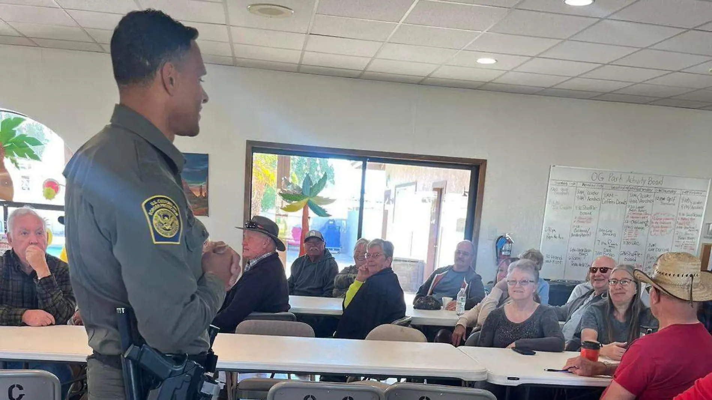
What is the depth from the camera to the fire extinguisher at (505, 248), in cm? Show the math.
Edges: (504, 233), (504, 259)
True span across the view ≈ 29.9 cm
Span in pixels = 259 − 233 = 26 px
Focal length ≈ 440 px
Distance from the camera = focal length × true span / span in pixels = 440 × 29.9 / 26 = 506.0 cm
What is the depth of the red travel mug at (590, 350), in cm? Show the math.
Edges: (580, 351), (599, 351)
True span across the view ≈ 9.5 cm
Span in pixels = 599 − 580 = 19 px
Distance from the camera = focal length × true span / span in pixels = 440 × 9.5 / 19 = 220.0 cm
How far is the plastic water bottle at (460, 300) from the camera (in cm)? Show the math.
Edges: (463, 283), (460, 315)
True span across the view ≈ 28.0 cm
Span in pixels = √((463 − 460)² + (315 − 283)²) = 32 px
Distance from the camera = focal length × true span / span in pixels = 440 × 28.0 / 32 = 385.0 cm
